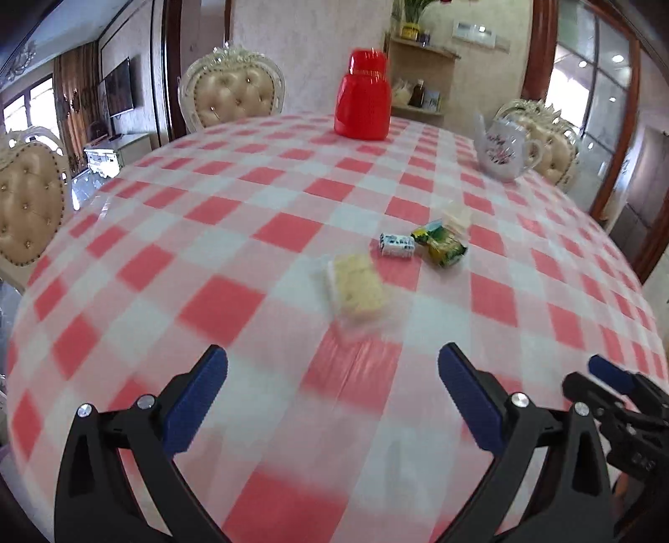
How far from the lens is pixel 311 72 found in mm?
1044

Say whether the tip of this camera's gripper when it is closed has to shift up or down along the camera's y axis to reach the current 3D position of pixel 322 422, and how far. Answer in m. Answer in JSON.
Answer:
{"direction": "down", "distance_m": 0.052}

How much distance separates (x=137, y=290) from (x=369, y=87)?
0.573 meters

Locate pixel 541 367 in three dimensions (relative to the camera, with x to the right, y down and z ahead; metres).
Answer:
(0.181, 0.081, 0.160)

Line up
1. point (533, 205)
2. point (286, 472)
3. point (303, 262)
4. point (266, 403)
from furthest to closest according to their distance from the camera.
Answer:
point (533, 205) → point (303, 262) → point (266, 403) → point (286, 472)

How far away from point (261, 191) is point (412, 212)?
7.87 inches

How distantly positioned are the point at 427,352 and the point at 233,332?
0.141m

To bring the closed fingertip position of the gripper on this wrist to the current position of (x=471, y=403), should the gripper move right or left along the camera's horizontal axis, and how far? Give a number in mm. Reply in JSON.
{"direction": "right", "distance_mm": 51}

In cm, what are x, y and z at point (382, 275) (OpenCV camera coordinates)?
(4.4, 0.0, 22.6)

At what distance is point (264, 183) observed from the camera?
0.341m

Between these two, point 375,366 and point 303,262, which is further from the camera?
point 303,262

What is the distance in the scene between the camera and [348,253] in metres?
0.244

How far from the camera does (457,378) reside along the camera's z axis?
91 millimetres

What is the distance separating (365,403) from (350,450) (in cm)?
3.2

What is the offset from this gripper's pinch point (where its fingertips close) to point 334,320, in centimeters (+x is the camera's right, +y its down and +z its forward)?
(0.1, -0.1, 5.8)

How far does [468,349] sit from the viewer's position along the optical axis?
0.175 meters

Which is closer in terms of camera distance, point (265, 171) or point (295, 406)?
point (295, 406)

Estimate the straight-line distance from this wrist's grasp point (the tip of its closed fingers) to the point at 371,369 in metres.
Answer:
0.049

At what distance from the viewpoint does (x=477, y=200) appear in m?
0.372

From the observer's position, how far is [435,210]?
1.068ft

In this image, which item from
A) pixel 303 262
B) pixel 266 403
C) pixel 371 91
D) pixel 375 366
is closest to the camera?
pixel 266 403

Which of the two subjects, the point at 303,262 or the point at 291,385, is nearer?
the point at 291,385

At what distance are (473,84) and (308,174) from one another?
133.9 cm

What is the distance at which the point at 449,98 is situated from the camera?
107.3 centimetres

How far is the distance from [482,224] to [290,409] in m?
0.331

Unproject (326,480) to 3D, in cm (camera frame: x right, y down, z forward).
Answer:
(-0.4, 11.3, 10.8)

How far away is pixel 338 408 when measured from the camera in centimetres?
14.1
